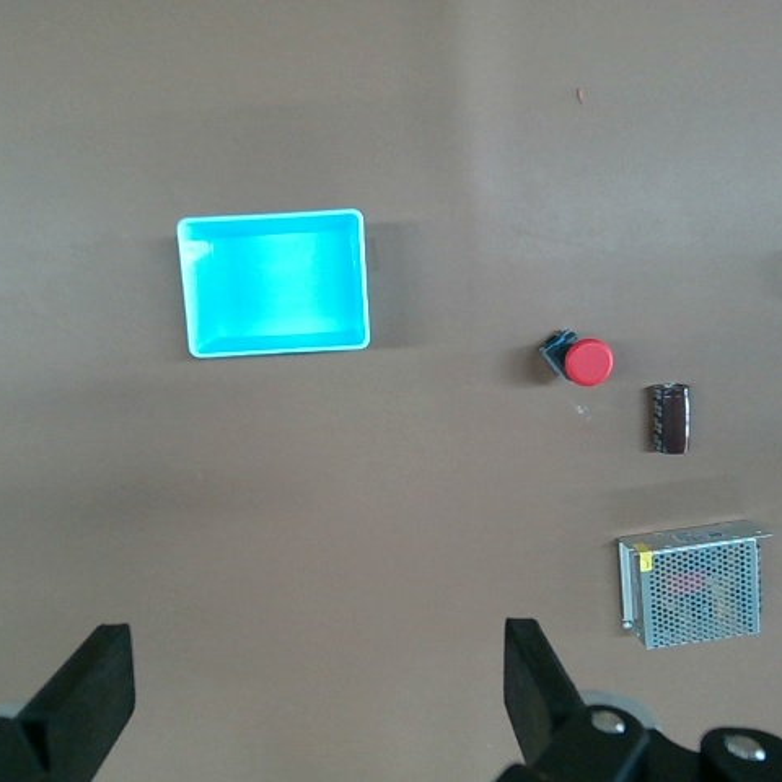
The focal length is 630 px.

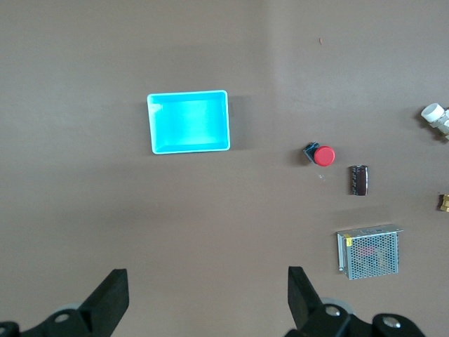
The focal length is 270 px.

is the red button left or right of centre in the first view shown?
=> right
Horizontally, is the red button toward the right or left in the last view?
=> right
